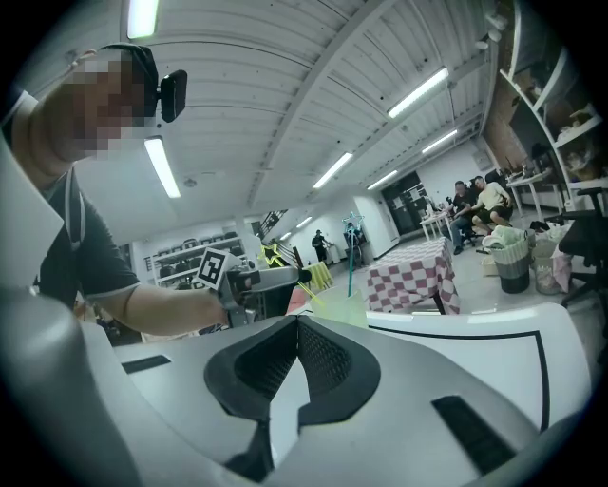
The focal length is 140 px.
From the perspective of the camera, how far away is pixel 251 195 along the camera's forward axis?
349.5 cm

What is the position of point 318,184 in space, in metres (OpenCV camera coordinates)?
(0.401, -1.462, 3.351)

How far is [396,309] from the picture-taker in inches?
39.49

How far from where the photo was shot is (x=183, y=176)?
1.962m

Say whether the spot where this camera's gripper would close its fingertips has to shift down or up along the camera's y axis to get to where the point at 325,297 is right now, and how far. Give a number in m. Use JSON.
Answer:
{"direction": "down", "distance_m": 0.034}

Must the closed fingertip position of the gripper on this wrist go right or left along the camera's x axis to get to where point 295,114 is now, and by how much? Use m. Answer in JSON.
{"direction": "left", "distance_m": 0.080}

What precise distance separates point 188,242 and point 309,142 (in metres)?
3.275

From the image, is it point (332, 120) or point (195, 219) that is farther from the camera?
point (195, 219)

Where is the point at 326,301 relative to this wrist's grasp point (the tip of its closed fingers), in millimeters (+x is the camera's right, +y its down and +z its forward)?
(45, 39, 113)

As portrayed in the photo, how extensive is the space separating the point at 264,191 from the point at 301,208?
1.585 m

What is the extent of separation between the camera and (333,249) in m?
5.025

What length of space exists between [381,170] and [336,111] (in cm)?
349.8

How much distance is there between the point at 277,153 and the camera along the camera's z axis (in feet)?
7.302

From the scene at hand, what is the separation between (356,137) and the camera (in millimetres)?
2611

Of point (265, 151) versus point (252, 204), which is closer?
point (265, 151)

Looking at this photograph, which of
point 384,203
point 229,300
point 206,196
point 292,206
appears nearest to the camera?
point 229,300

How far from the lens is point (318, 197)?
493.3cm

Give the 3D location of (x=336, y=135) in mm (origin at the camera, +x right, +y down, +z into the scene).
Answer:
(690, -2170, 2439)

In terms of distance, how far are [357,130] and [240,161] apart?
2.417 metres

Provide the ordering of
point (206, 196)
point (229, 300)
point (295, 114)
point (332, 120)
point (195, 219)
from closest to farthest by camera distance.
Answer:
1. point (229, 300)
2. point (295, 114)
3. point (332, 120)
4. point (206, 196)
5. point (195, 219)

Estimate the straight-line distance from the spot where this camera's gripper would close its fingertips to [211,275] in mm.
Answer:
183

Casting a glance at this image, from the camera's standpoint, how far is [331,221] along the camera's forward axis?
510.3 cm

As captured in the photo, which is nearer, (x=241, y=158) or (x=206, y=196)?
(x=241, y=158)

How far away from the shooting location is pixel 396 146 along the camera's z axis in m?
3.249

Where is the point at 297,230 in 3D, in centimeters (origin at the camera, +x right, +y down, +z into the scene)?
(-17.5, -49.6, 544.2)

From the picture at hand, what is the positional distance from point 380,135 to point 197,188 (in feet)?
13.352

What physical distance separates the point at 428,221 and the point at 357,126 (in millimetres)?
2447
